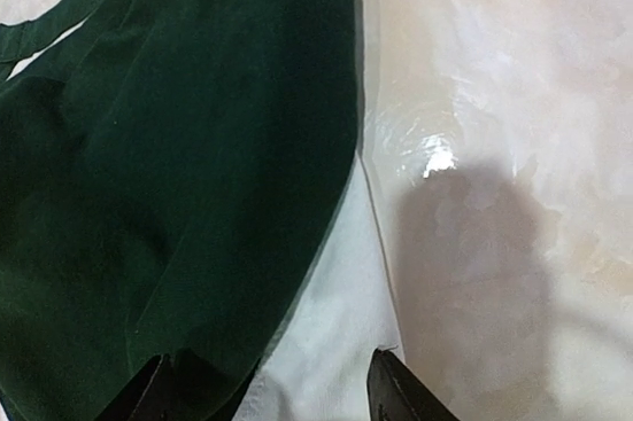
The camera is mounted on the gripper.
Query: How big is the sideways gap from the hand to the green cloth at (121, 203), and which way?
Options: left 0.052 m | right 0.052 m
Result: left 0.052 m
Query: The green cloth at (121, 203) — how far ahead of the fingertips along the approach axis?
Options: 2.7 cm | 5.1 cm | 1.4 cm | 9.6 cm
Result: 5.1 cm
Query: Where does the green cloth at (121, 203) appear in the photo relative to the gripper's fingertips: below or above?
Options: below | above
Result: above
